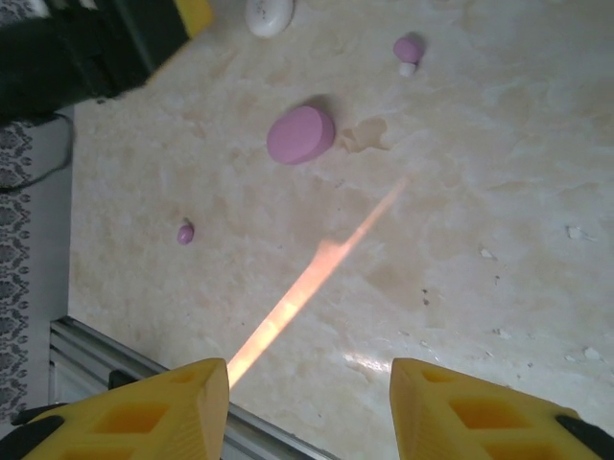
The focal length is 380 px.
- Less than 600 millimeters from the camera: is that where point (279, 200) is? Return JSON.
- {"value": true}
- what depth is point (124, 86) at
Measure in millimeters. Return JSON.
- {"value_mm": 250}
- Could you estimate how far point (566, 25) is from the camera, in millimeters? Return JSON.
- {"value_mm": 226}
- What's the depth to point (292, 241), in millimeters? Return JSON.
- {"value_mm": 349}
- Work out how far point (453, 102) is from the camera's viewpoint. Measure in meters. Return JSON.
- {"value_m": 0.265}
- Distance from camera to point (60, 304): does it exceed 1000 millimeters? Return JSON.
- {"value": false}
